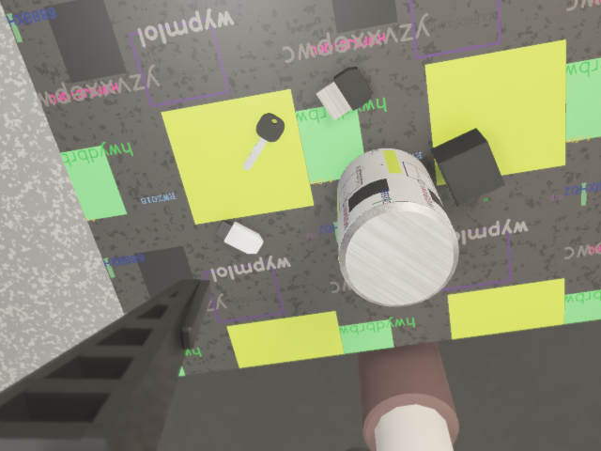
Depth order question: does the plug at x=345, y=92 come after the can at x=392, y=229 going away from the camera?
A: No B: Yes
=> B
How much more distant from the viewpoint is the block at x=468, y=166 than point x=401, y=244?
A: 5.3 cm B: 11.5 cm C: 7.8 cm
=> A
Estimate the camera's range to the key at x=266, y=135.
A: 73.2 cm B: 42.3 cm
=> B
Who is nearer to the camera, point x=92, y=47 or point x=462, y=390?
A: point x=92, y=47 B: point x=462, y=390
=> A
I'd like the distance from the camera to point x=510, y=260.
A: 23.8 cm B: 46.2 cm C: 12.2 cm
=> B
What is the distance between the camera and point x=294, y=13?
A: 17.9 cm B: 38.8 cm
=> B
